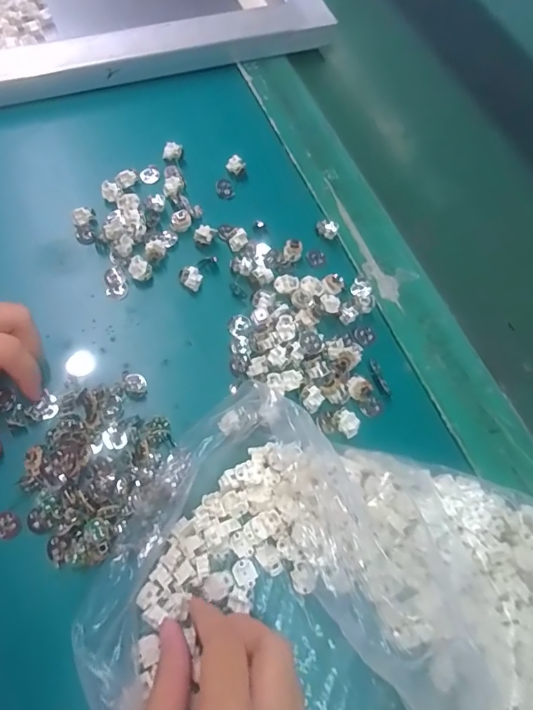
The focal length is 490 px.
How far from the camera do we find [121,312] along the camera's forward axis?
32.8 cm

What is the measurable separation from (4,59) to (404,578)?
46.7 cm

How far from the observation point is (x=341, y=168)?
1.356 ft

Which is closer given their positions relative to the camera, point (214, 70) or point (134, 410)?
point (134, 410)

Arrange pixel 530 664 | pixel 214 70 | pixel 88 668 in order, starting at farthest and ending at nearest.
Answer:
pixel 214 70, pixel 530 664, pixel 88 668

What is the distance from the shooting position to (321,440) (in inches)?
12.46

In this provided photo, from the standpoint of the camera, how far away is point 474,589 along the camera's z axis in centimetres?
30.6

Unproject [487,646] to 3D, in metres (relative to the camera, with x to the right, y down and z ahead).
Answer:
(0.110, 0.149, 0.298)

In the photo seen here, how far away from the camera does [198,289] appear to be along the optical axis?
0.35 m

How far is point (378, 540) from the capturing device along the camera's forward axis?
0.984 ft

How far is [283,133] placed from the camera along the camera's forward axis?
414 millimetres

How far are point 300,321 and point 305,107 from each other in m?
0.22

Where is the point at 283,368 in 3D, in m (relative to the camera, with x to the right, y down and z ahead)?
(0.007, 0.006, 0.323)

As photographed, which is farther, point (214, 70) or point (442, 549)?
point (214, 70)

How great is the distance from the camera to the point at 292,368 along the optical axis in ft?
1.06

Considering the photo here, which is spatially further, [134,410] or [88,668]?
[134,410]

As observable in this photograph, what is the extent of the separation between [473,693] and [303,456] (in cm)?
13.8

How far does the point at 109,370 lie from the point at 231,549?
0.13 meters

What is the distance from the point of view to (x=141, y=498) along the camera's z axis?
11.11 inches

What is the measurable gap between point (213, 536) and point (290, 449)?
0.07 metres

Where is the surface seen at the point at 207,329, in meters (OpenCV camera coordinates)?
(-0.044, -0.020, 0.339)

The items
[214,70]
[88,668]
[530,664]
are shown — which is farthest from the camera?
[214,70]

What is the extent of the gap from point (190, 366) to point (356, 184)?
0.694 feet
